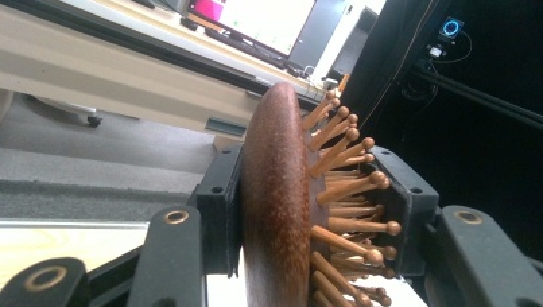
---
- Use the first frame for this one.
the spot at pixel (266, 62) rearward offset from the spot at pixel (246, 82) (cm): 46.4
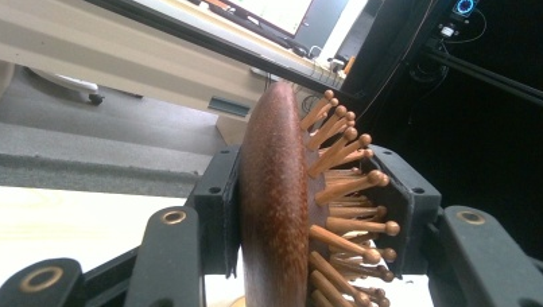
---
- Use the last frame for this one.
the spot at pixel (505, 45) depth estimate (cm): 107.2
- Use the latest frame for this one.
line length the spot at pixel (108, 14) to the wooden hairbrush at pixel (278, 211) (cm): 123.0
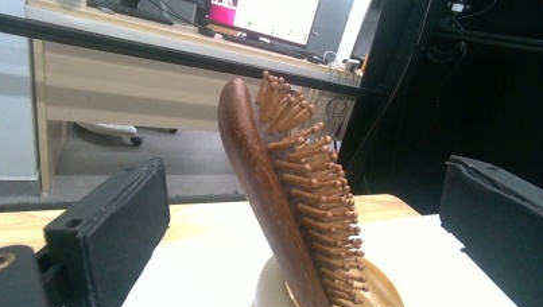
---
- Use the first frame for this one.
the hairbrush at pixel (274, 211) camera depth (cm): 7.2
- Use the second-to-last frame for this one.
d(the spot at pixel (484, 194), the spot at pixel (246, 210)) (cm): 128.7
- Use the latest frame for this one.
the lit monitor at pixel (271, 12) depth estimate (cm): 159.0
